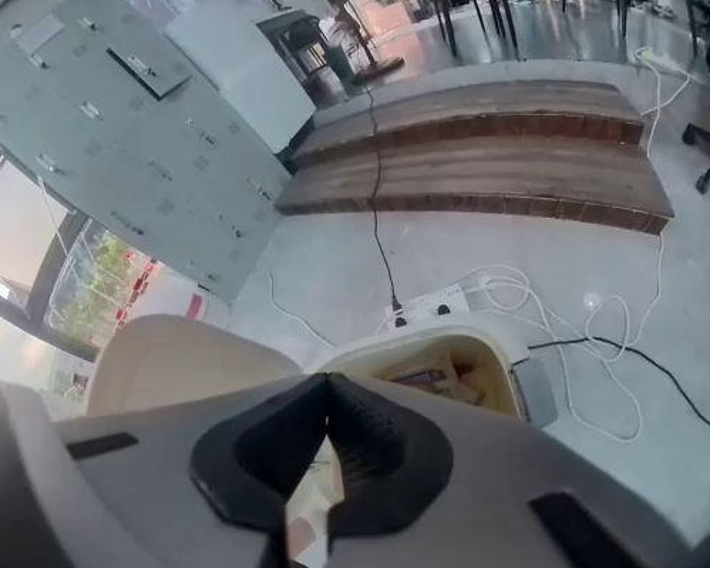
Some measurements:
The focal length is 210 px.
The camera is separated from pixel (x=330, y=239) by 988 millimetres.
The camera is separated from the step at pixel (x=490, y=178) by 623 millimetres.
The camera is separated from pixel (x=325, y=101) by 1275 millimetres.
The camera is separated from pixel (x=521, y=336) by 488 millimetres.
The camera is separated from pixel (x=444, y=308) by 594 millimetres.
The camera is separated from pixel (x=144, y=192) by 653 millimetres.
